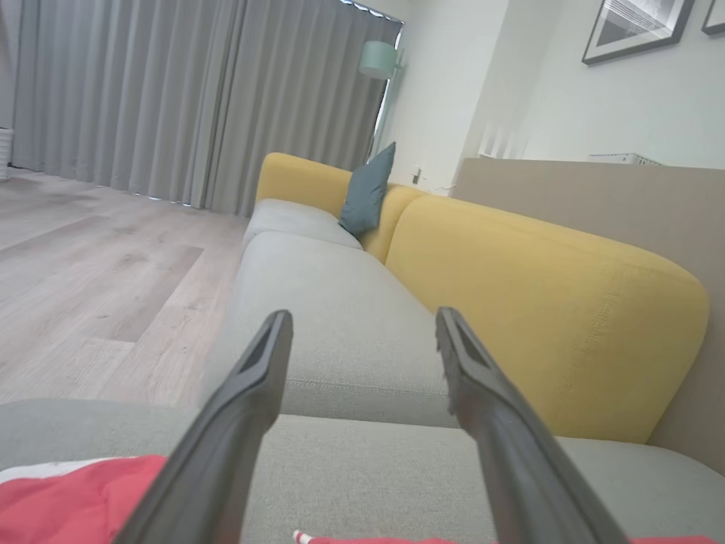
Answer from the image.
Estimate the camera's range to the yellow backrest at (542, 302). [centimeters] Around 74.6 cm.
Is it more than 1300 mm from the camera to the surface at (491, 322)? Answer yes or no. no
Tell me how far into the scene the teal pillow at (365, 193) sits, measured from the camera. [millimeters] Maybe 1910 mm.
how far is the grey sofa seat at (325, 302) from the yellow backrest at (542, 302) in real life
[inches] Best guess: 18.3 in.
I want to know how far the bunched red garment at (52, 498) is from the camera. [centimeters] 22.8 cm, roughly.
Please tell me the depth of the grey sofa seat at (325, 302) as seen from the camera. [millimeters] The camera is 854 mm from the grey sofa seat at (325, 302).
